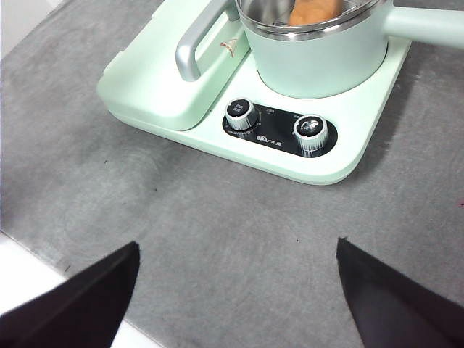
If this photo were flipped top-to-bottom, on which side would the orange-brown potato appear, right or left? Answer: right
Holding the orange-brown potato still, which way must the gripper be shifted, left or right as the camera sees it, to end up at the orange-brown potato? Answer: right
